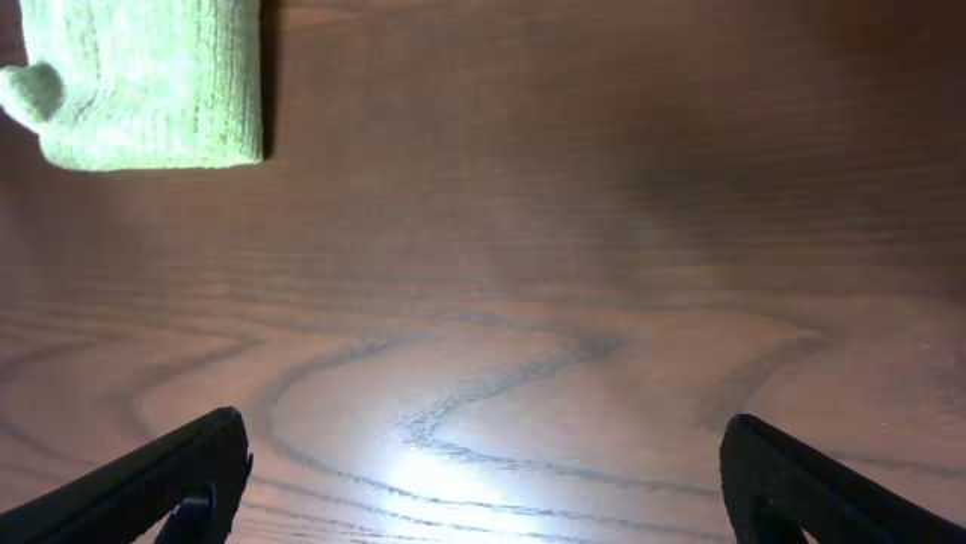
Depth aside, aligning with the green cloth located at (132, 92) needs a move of 7 in to the left and 2 in up.
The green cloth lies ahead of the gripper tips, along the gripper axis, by 8 in.
